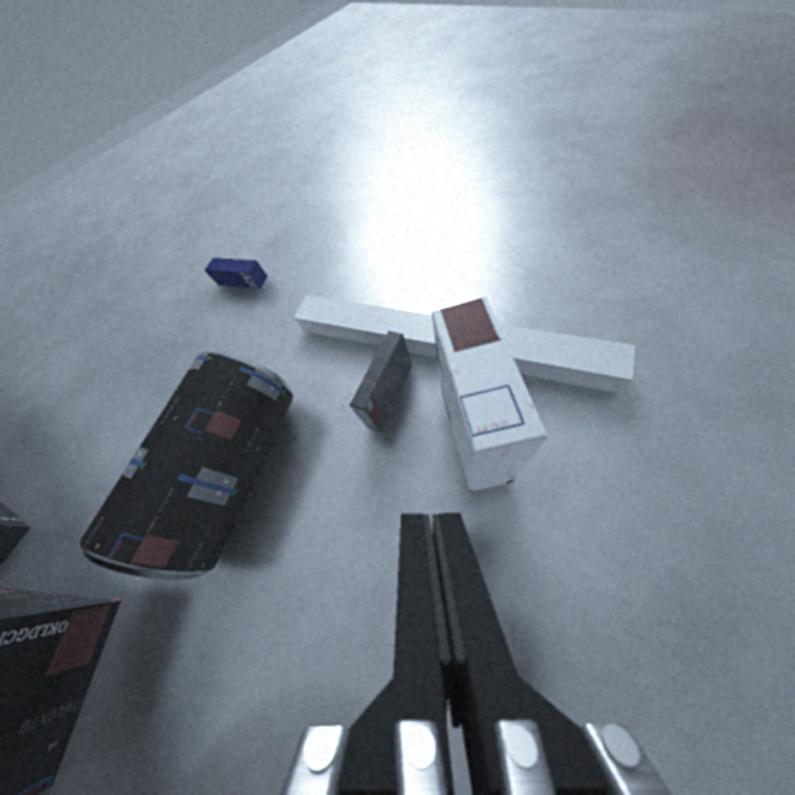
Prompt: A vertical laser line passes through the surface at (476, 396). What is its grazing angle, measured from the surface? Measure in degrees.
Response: 90

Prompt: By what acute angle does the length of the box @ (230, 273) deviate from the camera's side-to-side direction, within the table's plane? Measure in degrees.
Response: 17

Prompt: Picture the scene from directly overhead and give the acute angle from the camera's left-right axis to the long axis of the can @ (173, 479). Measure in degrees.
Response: 73

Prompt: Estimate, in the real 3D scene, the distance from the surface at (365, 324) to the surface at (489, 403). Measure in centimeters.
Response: 15

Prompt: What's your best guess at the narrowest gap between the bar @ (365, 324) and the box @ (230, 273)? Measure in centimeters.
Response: 7

